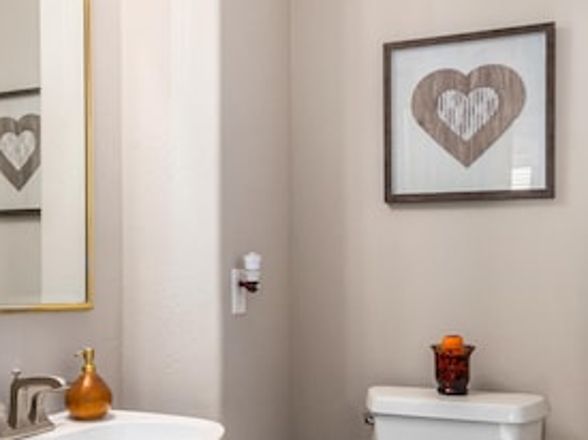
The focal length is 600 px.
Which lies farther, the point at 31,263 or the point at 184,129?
the point at 184,129

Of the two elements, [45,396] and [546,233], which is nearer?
[45,396]

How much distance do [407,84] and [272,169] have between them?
0.52 m

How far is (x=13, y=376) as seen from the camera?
125 centimetres

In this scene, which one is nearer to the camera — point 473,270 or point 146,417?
point 146,417

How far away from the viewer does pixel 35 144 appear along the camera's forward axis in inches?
56.0

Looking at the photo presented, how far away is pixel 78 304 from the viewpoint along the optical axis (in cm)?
149

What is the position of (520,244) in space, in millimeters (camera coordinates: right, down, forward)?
(688, 86, 1833)

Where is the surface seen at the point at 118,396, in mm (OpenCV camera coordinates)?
(-504, 510, 1642)

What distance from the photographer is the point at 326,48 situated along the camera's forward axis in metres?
2.13

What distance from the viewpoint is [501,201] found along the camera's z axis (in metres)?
1.87

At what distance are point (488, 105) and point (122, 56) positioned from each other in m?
1.10

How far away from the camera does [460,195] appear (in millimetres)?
1890

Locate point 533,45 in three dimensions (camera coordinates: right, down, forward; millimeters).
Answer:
(713, -505, 1882)

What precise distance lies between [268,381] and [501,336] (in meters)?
0.74

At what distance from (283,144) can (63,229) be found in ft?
2.77

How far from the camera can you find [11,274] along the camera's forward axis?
1.32m

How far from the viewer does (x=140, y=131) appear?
1.72 meters

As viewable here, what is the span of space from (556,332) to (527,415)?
0.35 m

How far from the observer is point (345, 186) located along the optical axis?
2048 mm

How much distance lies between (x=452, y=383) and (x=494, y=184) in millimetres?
630
